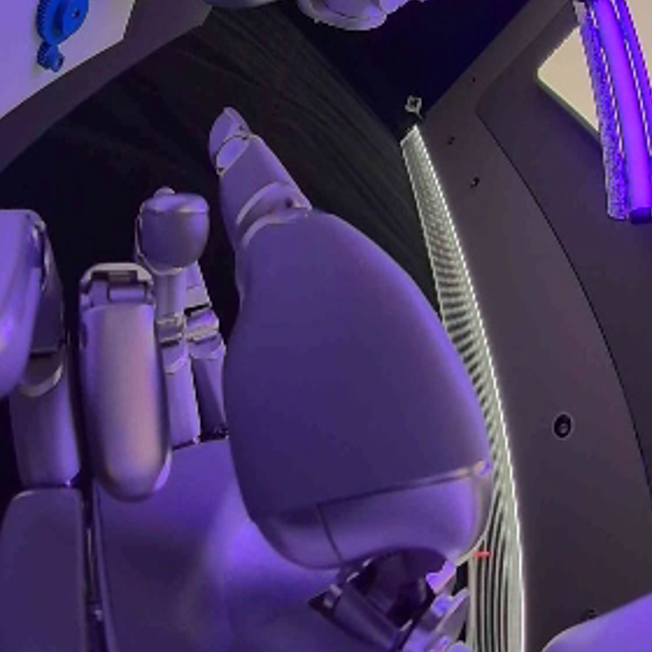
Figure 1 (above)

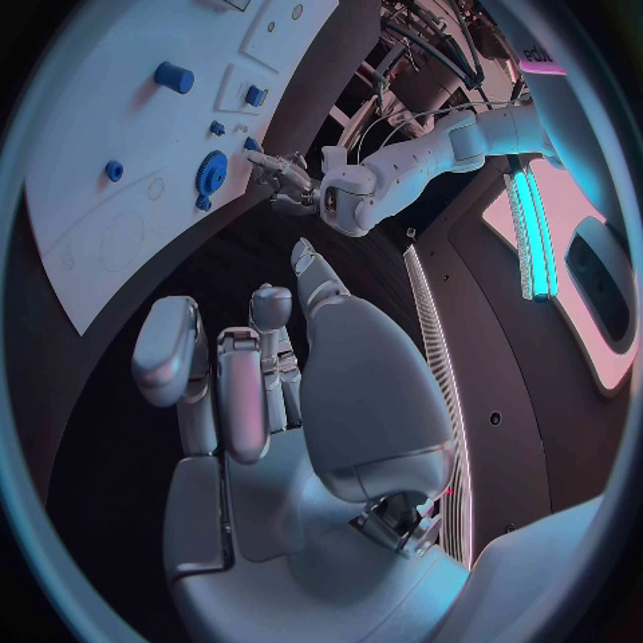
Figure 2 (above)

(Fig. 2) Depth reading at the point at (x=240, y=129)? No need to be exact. about 0.2 m
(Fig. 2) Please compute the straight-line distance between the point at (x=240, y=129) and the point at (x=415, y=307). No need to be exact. about 2.2 m
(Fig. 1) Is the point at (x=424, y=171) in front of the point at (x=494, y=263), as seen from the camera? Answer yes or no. no
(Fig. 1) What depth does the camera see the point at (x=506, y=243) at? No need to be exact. about 1.6 m
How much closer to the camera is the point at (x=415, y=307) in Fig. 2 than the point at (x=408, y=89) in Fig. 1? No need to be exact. 0.5 m
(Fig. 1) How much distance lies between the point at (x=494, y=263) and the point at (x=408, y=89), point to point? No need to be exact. about 1.6 m
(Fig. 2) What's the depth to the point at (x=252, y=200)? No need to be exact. about 0.5 m
